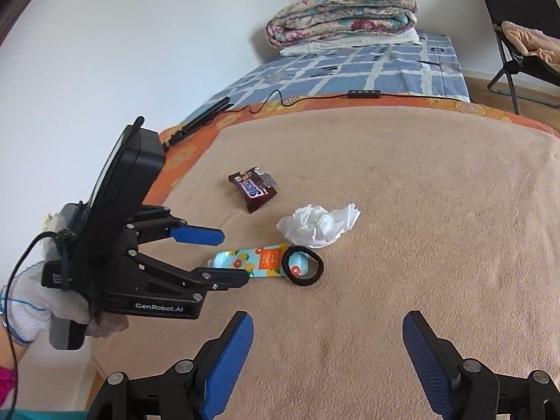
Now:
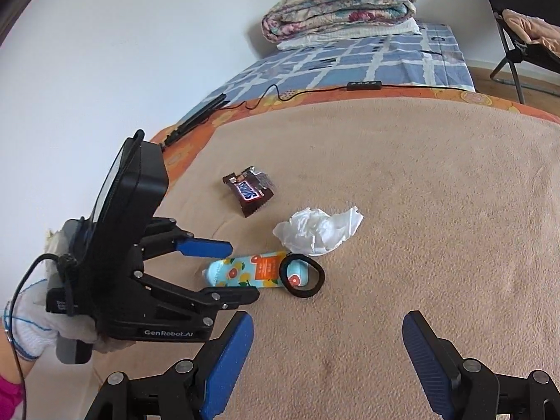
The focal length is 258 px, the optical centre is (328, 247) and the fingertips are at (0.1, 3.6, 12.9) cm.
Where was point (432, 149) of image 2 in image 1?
[426, 155]
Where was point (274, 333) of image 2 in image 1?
[275, 318]
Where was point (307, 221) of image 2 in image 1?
[309, 216]
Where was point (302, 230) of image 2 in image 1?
[304, 224]
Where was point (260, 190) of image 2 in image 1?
[264, 188]
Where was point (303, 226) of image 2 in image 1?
[305, 220]
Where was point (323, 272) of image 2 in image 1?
[322, 263]
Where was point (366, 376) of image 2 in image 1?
[361, 357]
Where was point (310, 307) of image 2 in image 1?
[309, 294]
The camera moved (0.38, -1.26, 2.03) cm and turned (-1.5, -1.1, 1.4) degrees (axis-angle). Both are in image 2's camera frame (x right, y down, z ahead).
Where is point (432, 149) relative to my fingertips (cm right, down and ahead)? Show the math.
Match in image 1: (426, 155)
Lens distortion: too large to triangulate
Estimated depth ≈ 27.4 cm
Right of the camera ≈ 12.5 cm
Down from the camera ≈ -11.7 cm
Offset = (right, down, depth) - fingertips = (12.5, -11.7, 27.4) - (0.1, 3.6, 12.9) = (12.4, -15.3, 14.5) cm
Between the fingers? no
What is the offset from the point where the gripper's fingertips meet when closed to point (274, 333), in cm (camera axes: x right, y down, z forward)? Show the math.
Match in image 1: (275, 318)
Lens distortion: too large to triangulate
Estimated depth ≈ 20.0 cm
Right of the camera ≈ -4.4 cm
Down from the camera ≈ 7.0 cm
Offset = (right, down, depth) - fingertips = (-4.4, 7.0, 20.0) - (0.1, 3.6, 12.9) = (-4.5, 3.4, 7.1) cm
Between the fingers? no
